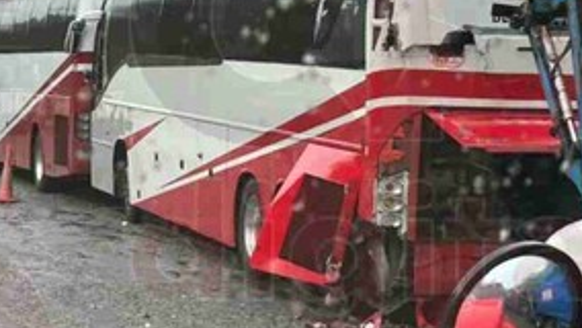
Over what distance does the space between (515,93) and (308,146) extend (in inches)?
72.3

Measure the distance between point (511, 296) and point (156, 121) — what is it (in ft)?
34.0

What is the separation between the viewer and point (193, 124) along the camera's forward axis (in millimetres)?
14100

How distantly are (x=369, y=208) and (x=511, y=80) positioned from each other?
57.6 inches

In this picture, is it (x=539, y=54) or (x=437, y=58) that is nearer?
(x=539, y=54)

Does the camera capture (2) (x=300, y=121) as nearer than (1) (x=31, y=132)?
Yes

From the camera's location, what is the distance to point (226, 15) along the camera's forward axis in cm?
1327

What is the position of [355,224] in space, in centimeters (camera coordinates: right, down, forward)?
(49, 45, 1033)

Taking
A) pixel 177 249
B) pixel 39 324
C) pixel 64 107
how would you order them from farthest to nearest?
pixel 64 107, pixel 177 249, pixel 39 324

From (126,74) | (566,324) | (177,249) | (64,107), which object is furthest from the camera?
(64,107)

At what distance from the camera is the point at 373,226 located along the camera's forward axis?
10.2 meters

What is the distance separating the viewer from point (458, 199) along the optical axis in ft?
32.3

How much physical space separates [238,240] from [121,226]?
12.2ft

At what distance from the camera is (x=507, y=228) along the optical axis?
9.97 m

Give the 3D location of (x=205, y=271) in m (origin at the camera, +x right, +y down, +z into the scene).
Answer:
(-0.78, 0.99, 12.88)

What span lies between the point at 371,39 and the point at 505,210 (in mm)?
1618

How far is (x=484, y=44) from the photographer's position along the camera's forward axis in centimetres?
1021

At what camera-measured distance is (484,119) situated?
10.0m

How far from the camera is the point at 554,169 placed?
985 centimetres

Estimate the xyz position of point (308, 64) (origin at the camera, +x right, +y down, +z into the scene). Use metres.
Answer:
(0.14, -0.82, 11.26)

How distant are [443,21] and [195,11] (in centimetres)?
466

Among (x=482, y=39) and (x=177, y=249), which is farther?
(x=177, y=249)

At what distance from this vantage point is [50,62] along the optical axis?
20.9m
